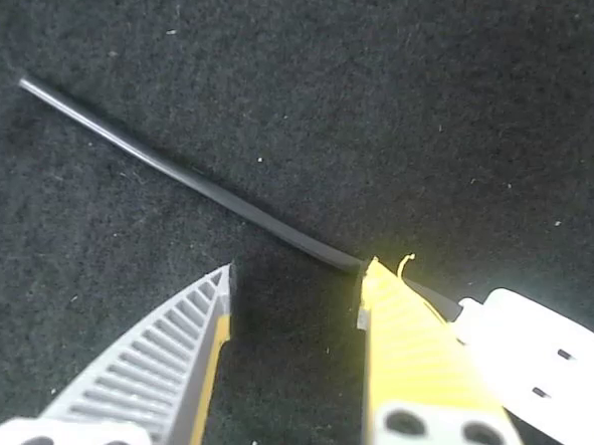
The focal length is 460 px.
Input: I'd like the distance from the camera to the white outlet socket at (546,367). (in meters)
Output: ~0.121 meters
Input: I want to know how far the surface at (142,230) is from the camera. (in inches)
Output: ~4.9 inches
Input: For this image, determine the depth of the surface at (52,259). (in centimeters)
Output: ~12.2 centimeters
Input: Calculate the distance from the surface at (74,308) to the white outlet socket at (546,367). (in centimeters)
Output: ~12.5 centimeters
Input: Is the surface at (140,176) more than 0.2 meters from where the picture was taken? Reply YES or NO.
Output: NO
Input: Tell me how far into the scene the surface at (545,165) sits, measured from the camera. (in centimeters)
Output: ~13.5 centimeters
